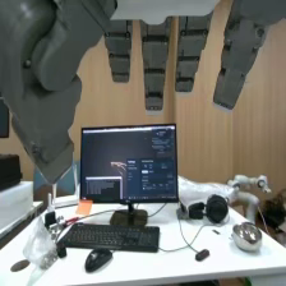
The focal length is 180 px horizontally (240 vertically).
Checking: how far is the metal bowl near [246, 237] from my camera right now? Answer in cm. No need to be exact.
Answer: 72cm.
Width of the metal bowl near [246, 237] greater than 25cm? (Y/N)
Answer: N.
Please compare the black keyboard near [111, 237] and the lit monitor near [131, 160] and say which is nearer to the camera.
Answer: The black keyboard.
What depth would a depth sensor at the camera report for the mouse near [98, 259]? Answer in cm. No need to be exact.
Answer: 64cm.
